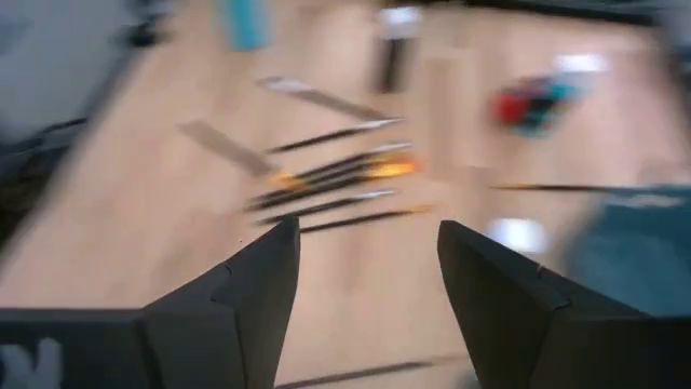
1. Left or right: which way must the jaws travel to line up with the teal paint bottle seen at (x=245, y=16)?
left
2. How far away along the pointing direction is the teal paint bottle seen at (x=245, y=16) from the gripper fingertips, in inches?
15.5 in
